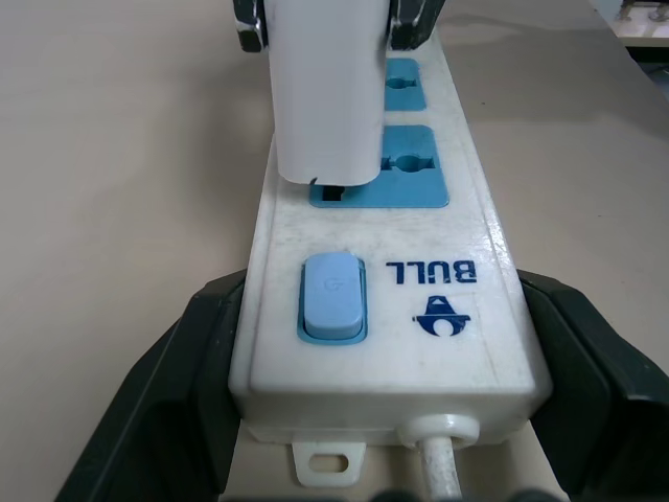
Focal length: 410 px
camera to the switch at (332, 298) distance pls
3.0 inches

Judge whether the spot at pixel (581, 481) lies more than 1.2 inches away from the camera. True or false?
true

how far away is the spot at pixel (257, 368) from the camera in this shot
2.8 inches

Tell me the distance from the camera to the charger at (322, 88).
2.9 inches

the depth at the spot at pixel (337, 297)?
3.0 inches

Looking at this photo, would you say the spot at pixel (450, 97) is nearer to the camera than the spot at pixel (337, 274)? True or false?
false

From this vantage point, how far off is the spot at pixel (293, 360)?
2.9 inches

